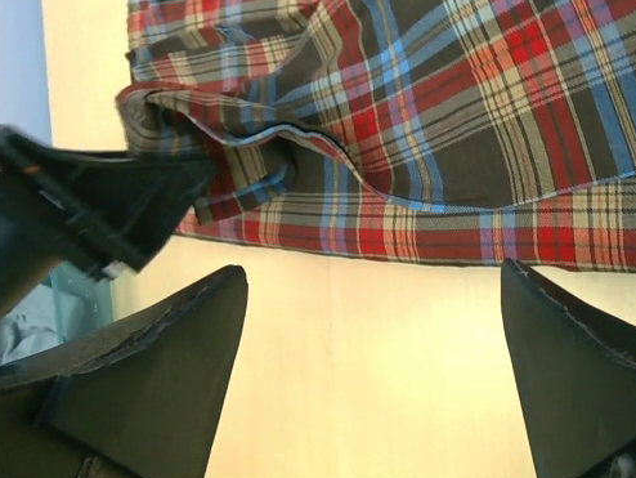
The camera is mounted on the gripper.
Input: how far forward must the claw go to be level with the plaid cloth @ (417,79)
Output: 16.5 cm.
Input: Are you pointing at the plaid cloth closely enough that the miss is under 4 cm?
Output: No.
